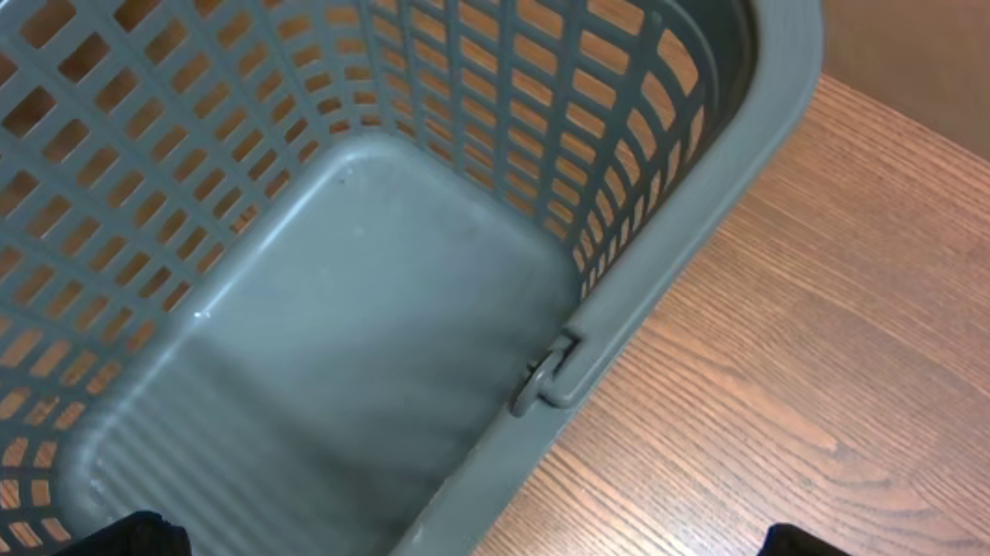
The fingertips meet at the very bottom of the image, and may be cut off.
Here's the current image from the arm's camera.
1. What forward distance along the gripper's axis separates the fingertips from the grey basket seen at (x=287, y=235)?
14.4 inches forward.
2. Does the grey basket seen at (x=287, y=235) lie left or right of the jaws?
It's left for the grey basket seen at (x=287, y=235).
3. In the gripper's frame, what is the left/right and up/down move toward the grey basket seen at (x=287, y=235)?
You'd move 5.2 inches left and 2.3 inches down.
